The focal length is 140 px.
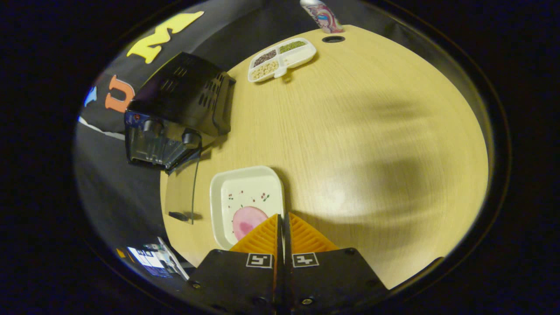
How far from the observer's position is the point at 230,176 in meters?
0.203

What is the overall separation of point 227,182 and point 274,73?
22.6 cm

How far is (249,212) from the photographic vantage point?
0.175 metres

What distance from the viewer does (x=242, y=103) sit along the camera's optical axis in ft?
0.845

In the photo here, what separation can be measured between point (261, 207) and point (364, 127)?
0.530ft

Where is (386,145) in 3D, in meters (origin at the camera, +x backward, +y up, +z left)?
(-0.111, 0.018, -0.104)

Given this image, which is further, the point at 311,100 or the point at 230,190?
the point at 230,190

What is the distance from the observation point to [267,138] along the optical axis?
0.196 metres

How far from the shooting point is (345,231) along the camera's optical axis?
11.4cm

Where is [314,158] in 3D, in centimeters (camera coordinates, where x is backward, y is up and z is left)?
(-15.2, 0.3, -3.6)

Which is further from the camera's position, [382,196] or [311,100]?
[311,100]

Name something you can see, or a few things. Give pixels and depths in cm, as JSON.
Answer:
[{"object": "white plate", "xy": [227, 183], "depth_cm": 21.3}, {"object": "light wood-grain table", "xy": [350, 131], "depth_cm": 13.6}]

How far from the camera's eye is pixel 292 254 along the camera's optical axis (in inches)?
2.61

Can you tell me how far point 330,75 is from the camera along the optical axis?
0.531 feet

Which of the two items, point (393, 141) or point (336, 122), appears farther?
point (336, 122)

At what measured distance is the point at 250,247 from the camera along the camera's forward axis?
0.262ft

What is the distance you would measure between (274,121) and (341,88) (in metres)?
0.109

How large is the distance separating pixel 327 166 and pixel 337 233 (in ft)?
0.265
